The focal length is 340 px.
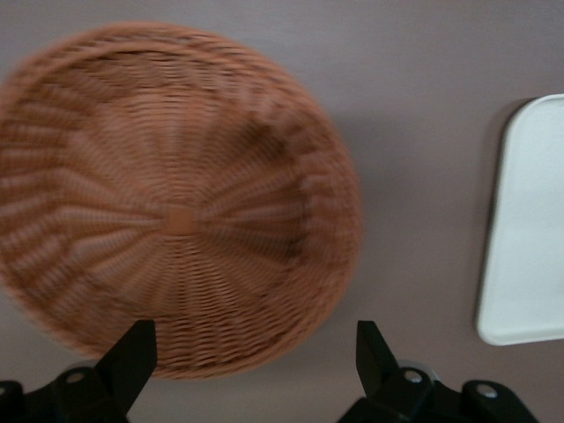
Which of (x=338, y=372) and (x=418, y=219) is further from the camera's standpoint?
(x=338, y=372)

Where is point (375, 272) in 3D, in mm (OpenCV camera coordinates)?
(93, 58, 348)

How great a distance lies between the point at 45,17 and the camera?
252 mm

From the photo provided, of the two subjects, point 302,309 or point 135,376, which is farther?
point 302,309

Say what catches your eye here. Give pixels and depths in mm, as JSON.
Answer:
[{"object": "tray", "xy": [529, 221], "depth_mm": 338}, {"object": "basket", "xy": [177, 203], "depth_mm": 298}]

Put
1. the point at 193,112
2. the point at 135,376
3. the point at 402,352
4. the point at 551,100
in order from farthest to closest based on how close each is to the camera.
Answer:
1. the point at 402,352
2. the point at 551,100
3. the point at 193,112
4. the point at 135,376

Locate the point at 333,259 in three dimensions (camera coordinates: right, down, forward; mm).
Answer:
(41, 36, 286)

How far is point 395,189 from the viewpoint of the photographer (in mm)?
317

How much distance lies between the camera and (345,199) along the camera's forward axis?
25.9 cm

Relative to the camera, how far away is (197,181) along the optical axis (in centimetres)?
29.3

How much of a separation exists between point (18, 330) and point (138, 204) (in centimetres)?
19.5

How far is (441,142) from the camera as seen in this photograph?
0.305 metres

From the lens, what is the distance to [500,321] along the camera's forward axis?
379 millimetres

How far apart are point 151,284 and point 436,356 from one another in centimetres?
32.5

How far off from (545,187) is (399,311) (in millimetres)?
187

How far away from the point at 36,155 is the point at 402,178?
1.002 ft

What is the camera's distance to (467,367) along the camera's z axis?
1.317ft

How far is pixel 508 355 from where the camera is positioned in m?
0.399
